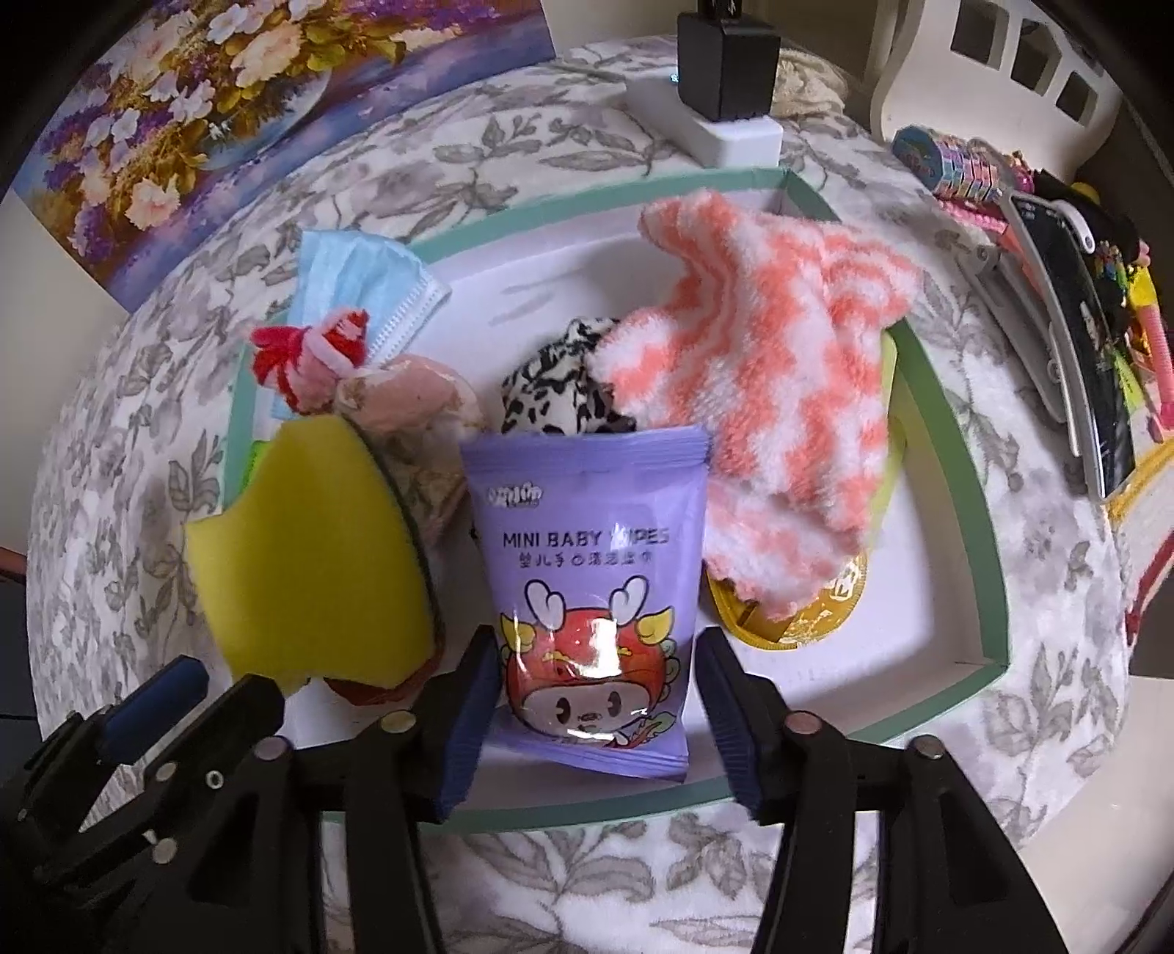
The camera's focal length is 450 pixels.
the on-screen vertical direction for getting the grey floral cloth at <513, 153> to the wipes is down
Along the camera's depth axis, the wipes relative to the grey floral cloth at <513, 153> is closer.
